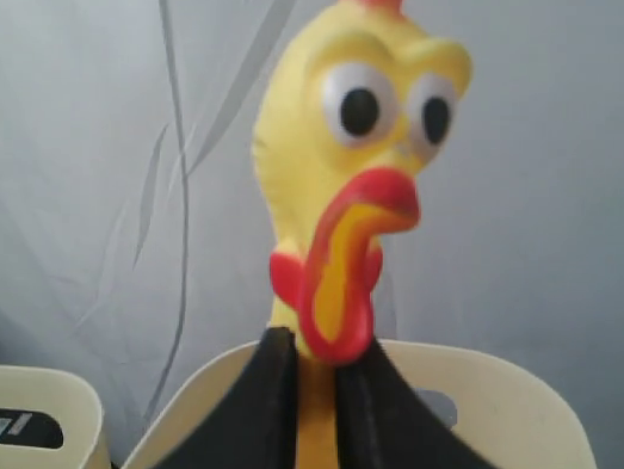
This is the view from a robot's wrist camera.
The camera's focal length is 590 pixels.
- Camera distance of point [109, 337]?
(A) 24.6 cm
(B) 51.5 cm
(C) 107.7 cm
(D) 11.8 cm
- (B)
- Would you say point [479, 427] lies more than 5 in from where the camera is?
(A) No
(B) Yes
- (B)
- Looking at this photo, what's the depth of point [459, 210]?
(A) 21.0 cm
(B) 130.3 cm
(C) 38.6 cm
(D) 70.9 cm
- (C)
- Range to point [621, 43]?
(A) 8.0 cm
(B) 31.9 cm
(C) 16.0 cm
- (B)
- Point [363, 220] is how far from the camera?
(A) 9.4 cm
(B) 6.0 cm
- (A)
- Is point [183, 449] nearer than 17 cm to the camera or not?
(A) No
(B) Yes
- (B)
